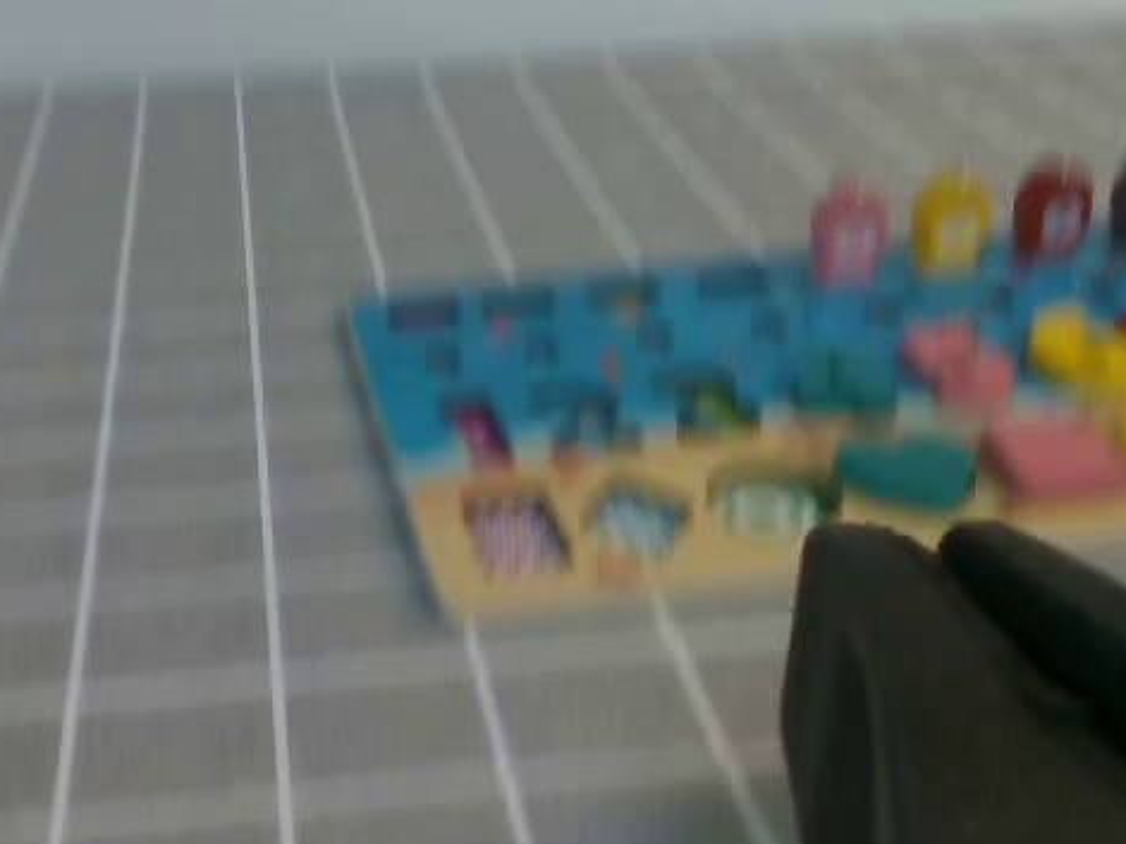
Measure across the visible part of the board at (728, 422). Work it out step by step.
Real size ≈ 20.5 cm
Edges: (390, 458), (1070, 386)
Size in the image = √((1070 − 390)² + (458 − 386)²) = 684 px
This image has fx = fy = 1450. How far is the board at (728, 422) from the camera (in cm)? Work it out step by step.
Distance = focal length × real size / size in the image = 1450 × 20.5 / 684 = 43.5 cm
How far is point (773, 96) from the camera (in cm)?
69.1
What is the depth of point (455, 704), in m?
0.334
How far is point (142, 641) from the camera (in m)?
0.359
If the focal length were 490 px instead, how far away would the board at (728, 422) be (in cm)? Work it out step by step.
Distance = focal length × real size / size in the image = 490 × 20.5 / 684 = 14.7 cm
